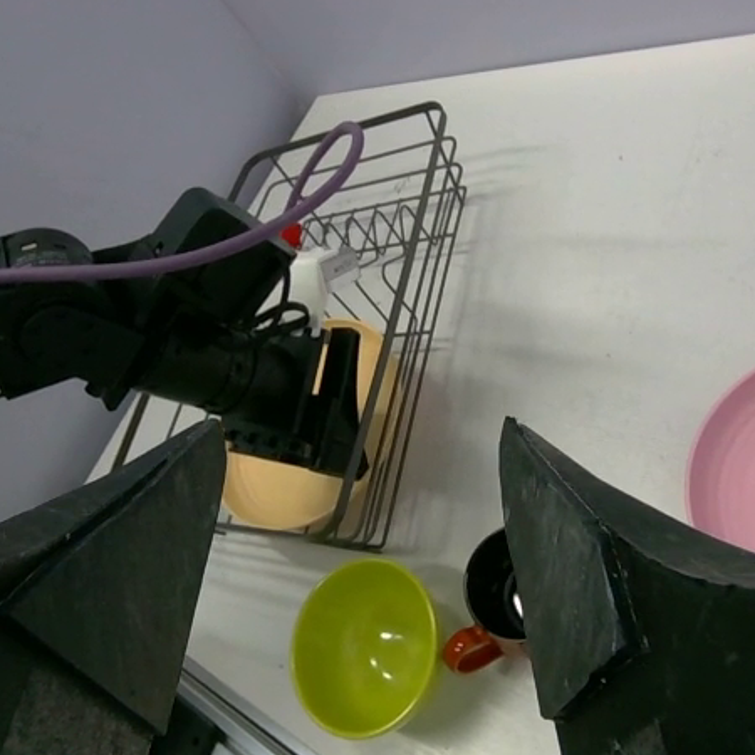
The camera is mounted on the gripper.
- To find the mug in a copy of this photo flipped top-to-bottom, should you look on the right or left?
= right
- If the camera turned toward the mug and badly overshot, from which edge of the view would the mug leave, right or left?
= left
